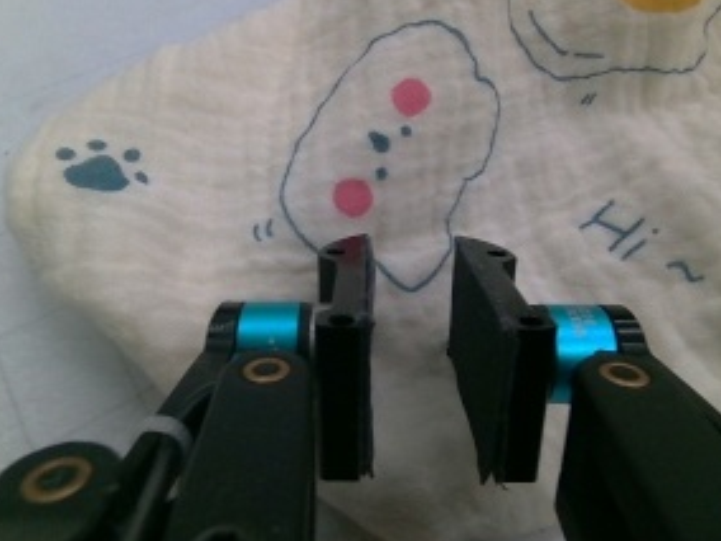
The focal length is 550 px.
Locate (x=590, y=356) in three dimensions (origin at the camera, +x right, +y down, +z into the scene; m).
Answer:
(0.030, 0.011, 0.073)

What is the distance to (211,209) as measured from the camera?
0.323 ft

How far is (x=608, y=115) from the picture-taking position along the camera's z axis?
122 millimetres

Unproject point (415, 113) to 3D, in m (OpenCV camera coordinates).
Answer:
(0.010, -0.029, 0.101)

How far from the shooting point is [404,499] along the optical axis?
8.6cm

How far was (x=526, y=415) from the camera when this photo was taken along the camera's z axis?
0.238ft

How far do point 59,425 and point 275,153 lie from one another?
0.06 m

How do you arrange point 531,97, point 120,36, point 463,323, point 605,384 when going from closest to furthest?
1. point 605,384
2. point 463,323
3. point 531,97
4. point 120,36

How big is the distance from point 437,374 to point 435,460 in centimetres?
1.4

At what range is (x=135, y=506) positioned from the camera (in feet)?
0.18

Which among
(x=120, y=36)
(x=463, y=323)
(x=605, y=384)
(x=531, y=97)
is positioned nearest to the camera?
(x=605, y=384)

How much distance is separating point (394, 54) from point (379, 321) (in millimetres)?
49

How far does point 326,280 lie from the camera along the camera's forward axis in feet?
0.30

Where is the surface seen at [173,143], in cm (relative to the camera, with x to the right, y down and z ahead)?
(-3.4, -2.3, 10.1)

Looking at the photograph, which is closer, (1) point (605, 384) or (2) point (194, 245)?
(1) point (605, 384)

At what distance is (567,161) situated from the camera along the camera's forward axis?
0.389 ft

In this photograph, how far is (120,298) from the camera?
3.40 inches

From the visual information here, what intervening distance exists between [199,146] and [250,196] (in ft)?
0.05

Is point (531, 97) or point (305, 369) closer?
point (305, 369)

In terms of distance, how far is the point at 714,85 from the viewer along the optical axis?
127 mm

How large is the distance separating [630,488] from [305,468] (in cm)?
3.2
